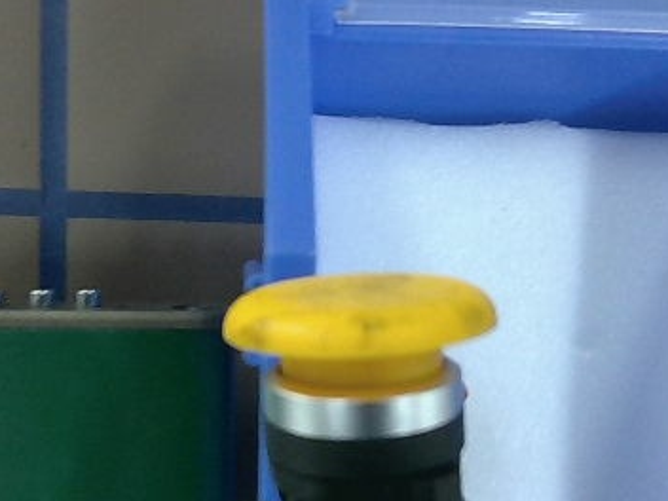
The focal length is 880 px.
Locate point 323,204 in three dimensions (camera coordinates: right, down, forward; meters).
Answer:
(-0.004, -0.016, 0.306)

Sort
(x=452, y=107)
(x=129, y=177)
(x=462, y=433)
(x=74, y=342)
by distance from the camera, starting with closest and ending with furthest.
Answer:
(x=462, y=433), (x=74, y=342), (x=452, y=107), (x=129, y=177)

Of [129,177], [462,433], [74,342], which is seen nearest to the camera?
[462,433]

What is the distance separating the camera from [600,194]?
1.043 ft

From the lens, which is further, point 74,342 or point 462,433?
point 74,342

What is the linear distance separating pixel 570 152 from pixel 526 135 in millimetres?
17

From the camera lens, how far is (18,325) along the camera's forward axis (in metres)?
0.255

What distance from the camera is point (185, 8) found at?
0.327m

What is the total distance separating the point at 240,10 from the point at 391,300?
0.218 m

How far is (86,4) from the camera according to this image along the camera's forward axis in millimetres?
323

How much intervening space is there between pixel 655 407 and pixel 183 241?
18.3 centimetres

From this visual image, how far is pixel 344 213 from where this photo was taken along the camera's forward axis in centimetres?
30.7

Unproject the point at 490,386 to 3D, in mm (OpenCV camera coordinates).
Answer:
(56, 48, 315)

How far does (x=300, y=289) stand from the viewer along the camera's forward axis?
14.7cm

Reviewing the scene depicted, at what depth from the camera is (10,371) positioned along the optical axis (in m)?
0.254

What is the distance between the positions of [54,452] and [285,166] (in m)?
0.114

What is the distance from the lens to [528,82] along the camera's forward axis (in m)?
0.294

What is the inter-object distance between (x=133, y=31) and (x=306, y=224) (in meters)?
0.156

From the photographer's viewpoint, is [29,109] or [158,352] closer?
[158,352]

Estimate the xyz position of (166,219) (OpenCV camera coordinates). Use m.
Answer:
(-0.063, -0.012, 0.328)

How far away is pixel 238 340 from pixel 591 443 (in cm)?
21.6

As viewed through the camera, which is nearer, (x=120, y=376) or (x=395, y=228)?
(x=120, y=376)

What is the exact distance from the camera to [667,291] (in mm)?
321
